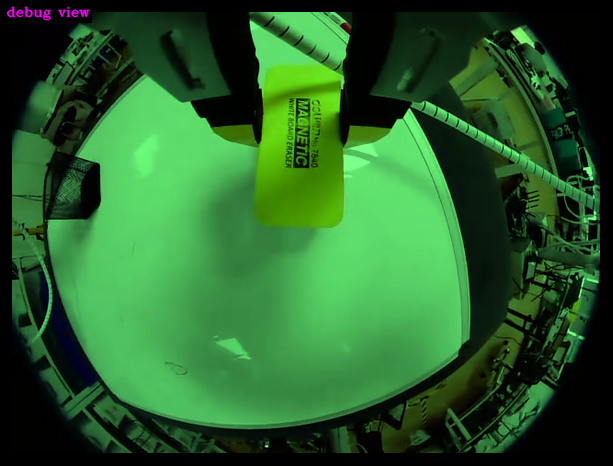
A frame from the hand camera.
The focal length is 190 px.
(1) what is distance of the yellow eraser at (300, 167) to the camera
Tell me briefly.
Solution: I'd say 9.3 cm.
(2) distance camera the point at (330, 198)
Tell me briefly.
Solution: Depth: 9.5 cm.
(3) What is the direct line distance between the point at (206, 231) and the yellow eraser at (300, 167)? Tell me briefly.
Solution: Roughly 11.5 cm in a straight line.
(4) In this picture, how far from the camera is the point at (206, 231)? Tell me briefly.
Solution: Looks like 16.2 cm.
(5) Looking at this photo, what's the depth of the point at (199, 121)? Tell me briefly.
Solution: 15.8 cm or so.
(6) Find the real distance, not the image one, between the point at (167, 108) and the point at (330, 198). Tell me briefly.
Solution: Estimated: 22.7 cm.
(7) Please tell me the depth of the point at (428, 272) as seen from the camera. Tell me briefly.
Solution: It's roughly 16.2 cm from the lens.
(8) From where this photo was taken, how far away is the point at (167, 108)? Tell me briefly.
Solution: It's roughly 15.8 cm from the lens.
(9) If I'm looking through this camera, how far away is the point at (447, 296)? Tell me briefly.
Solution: Around 16.2 cm.
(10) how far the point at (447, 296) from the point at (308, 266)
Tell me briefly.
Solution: Straight line: 16.4 cm.
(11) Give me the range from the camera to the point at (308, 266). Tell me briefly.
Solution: Around 16.2 cm.
